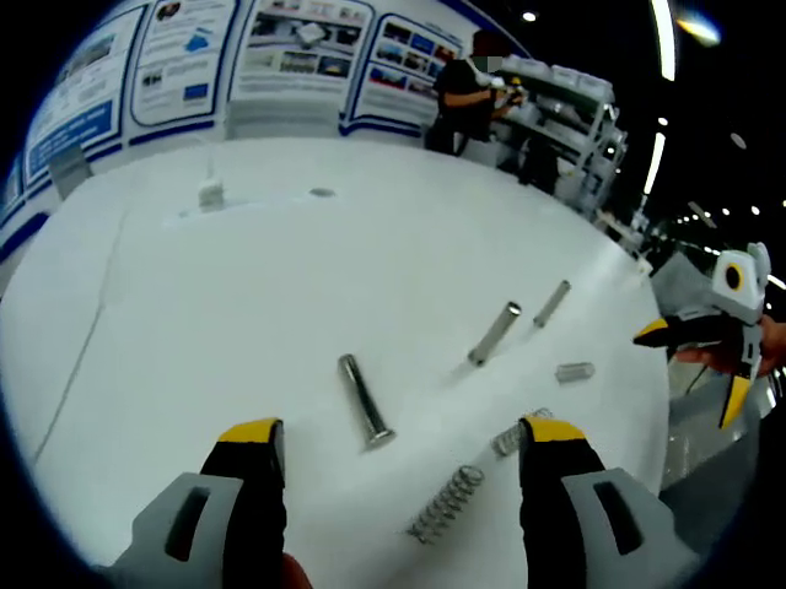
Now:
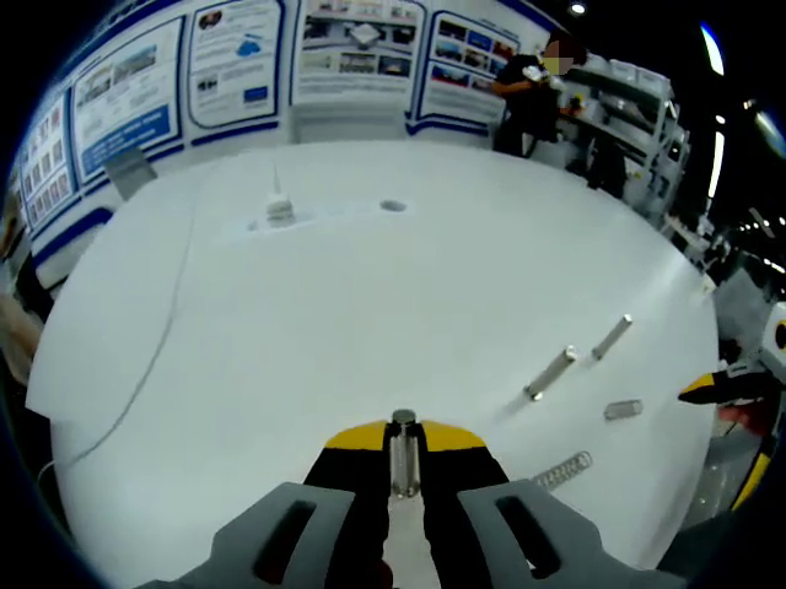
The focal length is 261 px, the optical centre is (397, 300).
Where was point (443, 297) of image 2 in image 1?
[376, 272]
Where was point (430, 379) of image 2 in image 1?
[368, 349]
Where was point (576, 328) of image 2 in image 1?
[513, 299]
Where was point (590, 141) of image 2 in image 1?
[523, 142]
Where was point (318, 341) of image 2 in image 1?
[249, 317]
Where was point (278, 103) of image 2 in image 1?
[216, 102]
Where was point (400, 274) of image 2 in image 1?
[331, 251]
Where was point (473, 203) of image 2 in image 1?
[403, 191]
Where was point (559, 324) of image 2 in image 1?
[495, 296]
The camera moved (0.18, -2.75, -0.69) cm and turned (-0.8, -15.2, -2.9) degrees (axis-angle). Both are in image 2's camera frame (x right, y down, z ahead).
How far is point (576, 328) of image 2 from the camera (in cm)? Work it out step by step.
Match in image 1: (513, 299)
Lens distortion: too large to triangulate
Depth by eye ≈ 24.5 cm
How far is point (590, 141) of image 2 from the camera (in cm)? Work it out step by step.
Match in image 1: (523, 142)
Lens distortion: too large to triangulate
Depth by eye ≈ 219.9 cm
